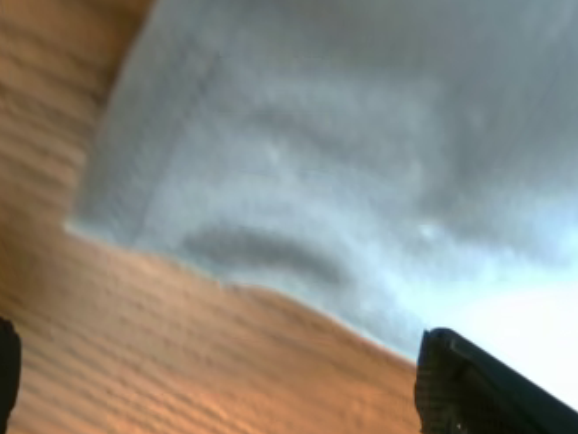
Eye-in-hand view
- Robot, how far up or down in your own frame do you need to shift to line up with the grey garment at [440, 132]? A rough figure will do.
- A correction of 0.03 m up.
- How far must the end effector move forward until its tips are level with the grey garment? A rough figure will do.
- 0.03 m.
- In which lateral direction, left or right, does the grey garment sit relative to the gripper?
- Right!
